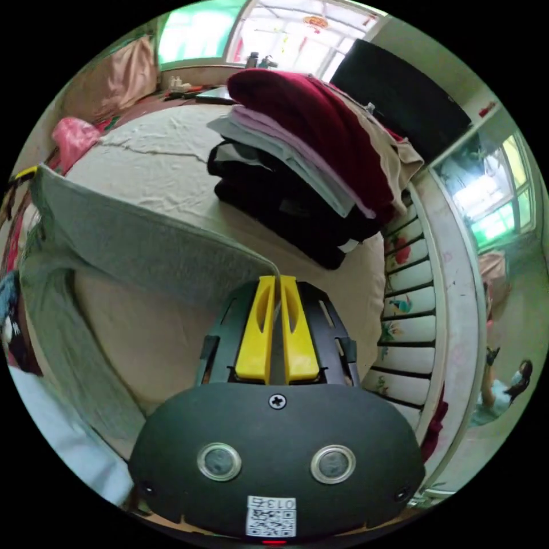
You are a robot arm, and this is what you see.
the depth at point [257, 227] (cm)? About 36.4 cm
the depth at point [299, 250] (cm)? About 37.9 cm
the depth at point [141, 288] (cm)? About 25.4 cm
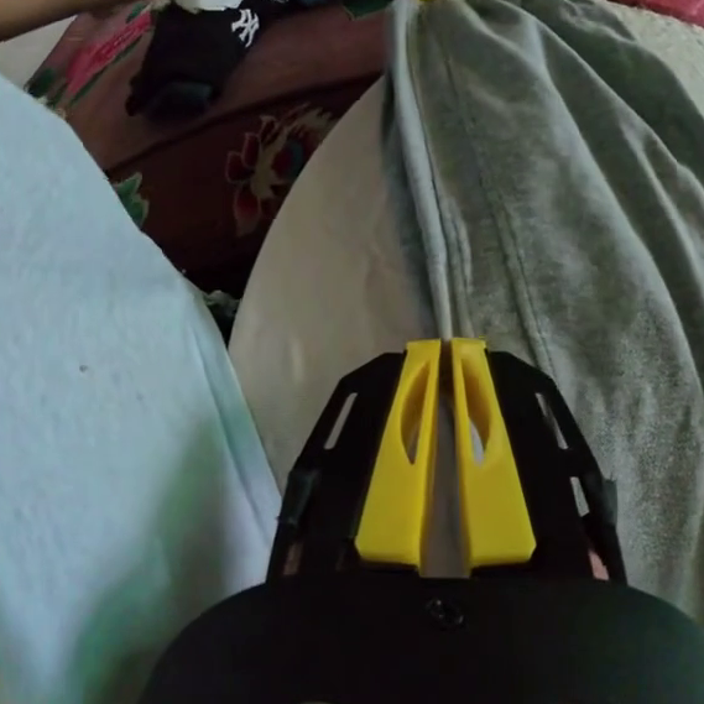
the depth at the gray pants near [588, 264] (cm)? About 18.2 cm
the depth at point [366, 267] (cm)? About 23.7 cm
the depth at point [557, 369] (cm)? About 18.1 cm
